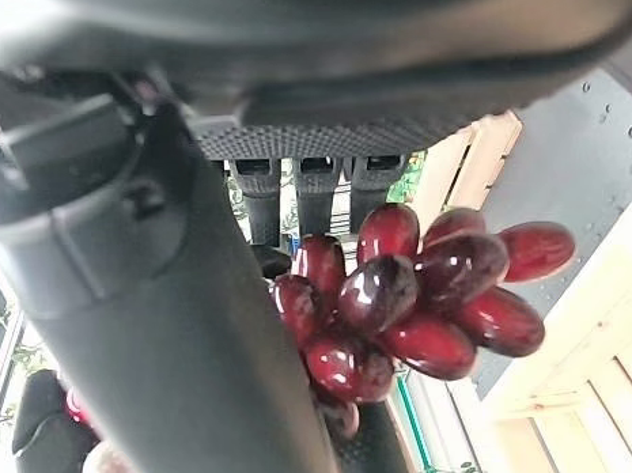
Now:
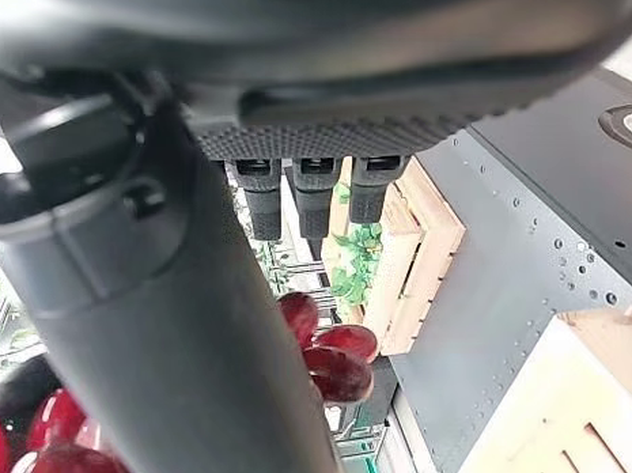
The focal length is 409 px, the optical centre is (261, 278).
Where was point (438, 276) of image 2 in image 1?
[486, 184]
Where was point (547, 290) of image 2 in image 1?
[614, 187]
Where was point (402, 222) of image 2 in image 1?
hidden
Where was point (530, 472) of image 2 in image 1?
[576, 377]
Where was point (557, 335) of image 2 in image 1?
[630, 225]
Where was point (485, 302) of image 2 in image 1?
[540, 207]
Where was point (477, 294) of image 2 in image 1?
[531, 199]
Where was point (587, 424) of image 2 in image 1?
out of view
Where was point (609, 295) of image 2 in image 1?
out of view
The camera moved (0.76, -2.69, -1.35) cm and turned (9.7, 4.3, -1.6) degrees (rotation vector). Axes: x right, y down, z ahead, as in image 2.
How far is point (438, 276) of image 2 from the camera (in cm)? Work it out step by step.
Match in image 1: (486, 184)
Lens distortion: small
Corrected for the turn = (486, 184) rotated by (-9.7, -4.3, 1.6) degrees = (445, 262)
Disparity in y = 262 - 276 = -14 px
Pixels from centre = 262 - 278 = -16 px
Depth = (focal length × move down - pixels from centre × move ahead) / disparity = (409 × (-2.69) - (-16) × (-1.35)) / (-14) = (-1100.21 - 21.6) / (-14) = -1121.81 / (-14) = 80.1 cm
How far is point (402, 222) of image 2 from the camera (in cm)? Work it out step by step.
Match in image 1: hidden, so can't triangulate
Estimated depth ≈ 73.5 cm
